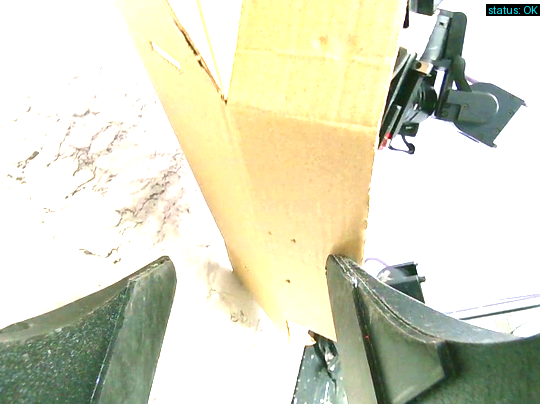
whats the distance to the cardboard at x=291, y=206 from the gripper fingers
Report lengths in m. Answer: 0.031
